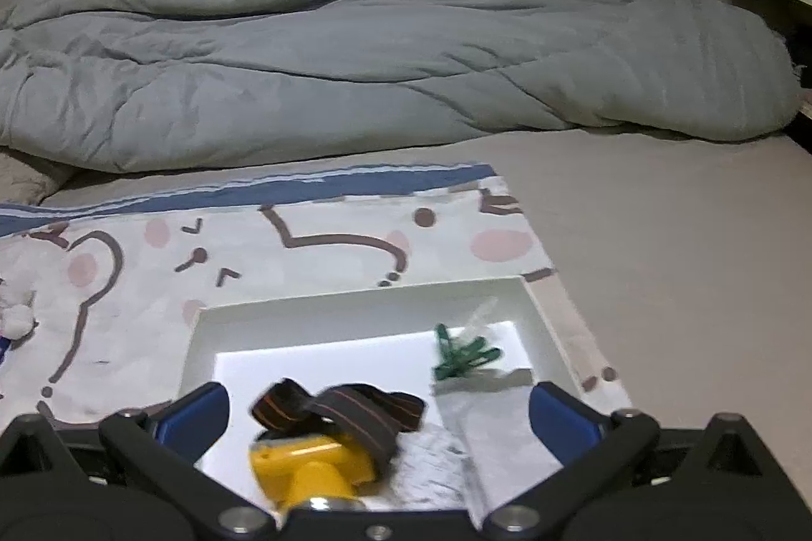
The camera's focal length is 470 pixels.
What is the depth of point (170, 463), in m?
0.067
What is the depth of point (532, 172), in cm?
62.2
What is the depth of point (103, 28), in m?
0.668
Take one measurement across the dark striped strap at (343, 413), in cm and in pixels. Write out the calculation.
True span ≈ 8.2 cm
Endpoints: (272, 386), (397, 435)
Span in pixels = √((397 - 272)² + (435 - 386)²) = 134 px
